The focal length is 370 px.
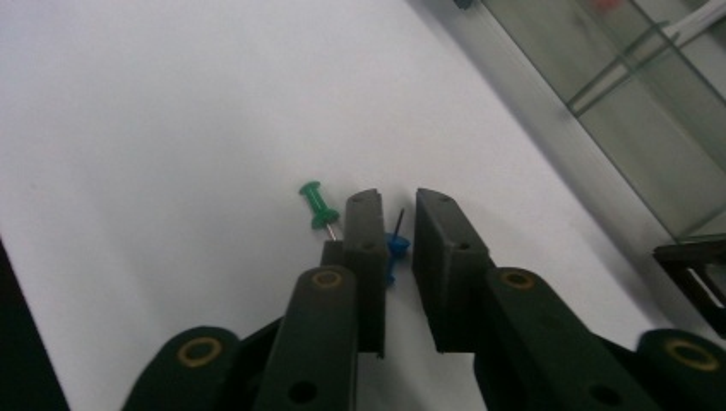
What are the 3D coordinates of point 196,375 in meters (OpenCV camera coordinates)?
(-0.023, 0.024, 0.052)

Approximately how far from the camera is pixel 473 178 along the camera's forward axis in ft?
0.374

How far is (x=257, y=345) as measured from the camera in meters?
0.064

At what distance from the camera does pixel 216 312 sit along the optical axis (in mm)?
111

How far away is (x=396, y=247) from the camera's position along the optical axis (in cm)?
10.2

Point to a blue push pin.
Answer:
[394, 249]

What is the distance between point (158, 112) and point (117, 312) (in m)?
0.065

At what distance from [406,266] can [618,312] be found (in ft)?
0.202

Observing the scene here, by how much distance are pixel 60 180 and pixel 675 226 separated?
18.9 cm

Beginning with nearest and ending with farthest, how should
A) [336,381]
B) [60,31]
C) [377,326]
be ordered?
1. [336,381]
2. [377,326]
3. [60,31]

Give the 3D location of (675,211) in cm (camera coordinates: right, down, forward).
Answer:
(9.0, 0.2, 10.6)

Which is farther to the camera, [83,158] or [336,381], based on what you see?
[83,158]

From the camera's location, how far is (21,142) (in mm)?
124

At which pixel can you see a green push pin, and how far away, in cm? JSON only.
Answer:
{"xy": [317, 206], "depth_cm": 11.2}

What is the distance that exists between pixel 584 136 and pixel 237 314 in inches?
4.68

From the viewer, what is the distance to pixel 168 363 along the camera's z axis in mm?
54

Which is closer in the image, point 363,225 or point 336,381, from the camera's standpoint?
point 336,381

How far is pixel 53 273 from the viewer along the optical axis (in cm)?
11.6

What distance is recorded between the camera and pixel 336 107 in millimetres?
120
